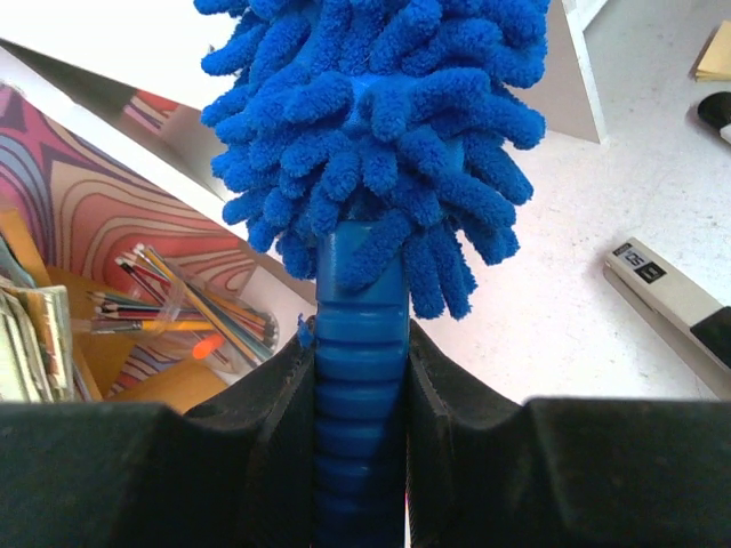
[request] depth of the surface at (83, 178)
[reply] Approximately 50.7 centimeters.
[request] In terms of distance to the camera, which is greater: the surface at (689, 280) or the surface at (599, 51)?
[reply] The surface at (599, 51).
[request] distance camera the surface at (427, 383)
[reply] Approximately 9.1 centimeters.
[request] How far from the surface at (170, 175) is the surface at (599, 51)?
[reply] Approximately 44.1 centimeters.
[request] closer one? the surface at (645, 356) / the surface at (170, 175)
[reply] The surface at (170, 175).
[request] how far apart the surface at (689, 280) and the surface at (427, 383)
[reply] Approximately 26.8 centimeters.
